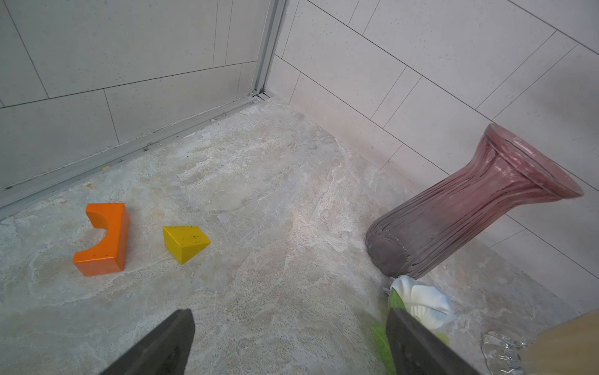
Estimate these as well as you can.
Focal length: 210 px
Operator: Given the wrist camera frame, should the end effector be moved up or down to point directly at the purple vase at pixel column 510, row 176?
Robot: Up
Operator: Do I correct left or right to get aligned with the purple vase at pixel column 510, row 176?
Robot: Right
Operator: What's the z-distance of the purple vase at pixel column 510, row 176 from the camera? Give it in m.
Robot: 0.201 metres
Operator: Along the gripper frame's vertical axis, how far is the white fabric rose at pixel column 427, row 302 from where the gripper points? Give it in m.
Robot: 0.140 metres down
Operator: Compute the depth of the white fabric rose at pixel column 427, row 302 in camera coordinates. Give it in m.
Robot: 0.259 metres
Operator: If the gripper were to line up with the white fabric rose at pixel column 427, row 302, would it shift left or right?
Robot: Right
